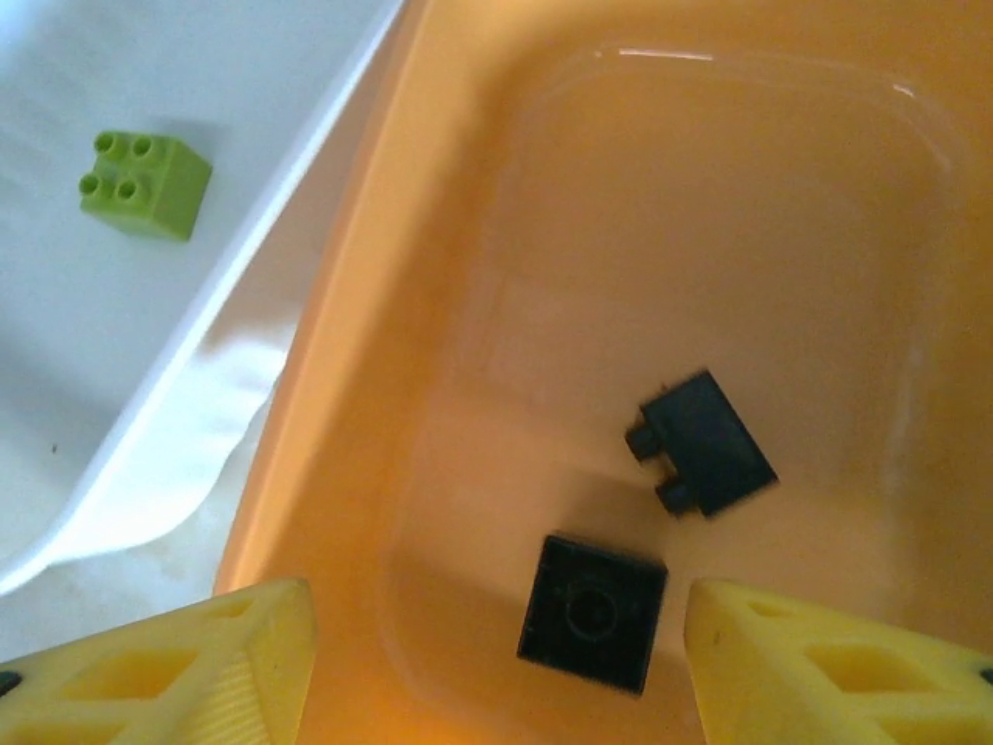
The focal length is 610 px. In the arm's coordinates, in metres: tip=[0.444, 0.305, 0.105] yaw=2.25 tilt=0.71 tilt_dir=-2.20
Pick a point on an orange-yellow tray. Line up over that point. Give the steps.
Orange-yellow tray: pixel (359, 356)
Where the gripper would land: (554, 574)
Gap right in the image ~ -0.045 m
Gap up in the image ~ 0.054 m
Image right, in the arm's axes = (cos(yaw), sin(yaw)) = (cos(2.25), sin(2.25)) = (-0.628, 0.778)
Image up, in the arm's axes = (-sin(yaw), cos(yaw)) = (-0.778, -0.628)
Move = gap right * image right + gap up * image up = -0.045 * (-0.628, 0.778) + 0.054 * (-0.778, -0.628) = (-0.014, -0.069) m
Goal = tip + move = (0.444, 0.305) + (-0.014, -0.069) = (0.430, 0.236) m
Length of the move = sqrt((-0.014)**2 + (-0.069)**2) = 0.070 m
Lined up before the move (within 0.02 m)? 0.070 >= 0.02, so no
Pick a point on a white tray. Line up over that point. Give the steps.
White tray: pixel (93, 356)
Where the gripper would land: (554, 574)
Gap right in the image ~ -0.171 m
Gap up in the image ~ 0.074 m
Image right, in the arm's axes = (cos(yaw), sin(yaw)) = (cos(2.25), sin(2.25)) = (-0.628, 0.778)
Image up, in the arm's axes = (-sin(yaw), cos(yaw)) = (-0.778, -0.628)
Move = gap right * image right + gap up * image up = -0.171 * (-0.628, 0.778) + 0.074 * (-0.778, -0.628) = (0.050, -0.180) m
Goal = tip + move = (0.444, 0.305) + (0.050, -0.180) = (0.494, 0.125) m
Length of the move = sqrt(0.050**2 + (-0.180)**2) = 0.187 m
Lined up before the move (within 0.02 m)? 0.187 >= 0.02, so no
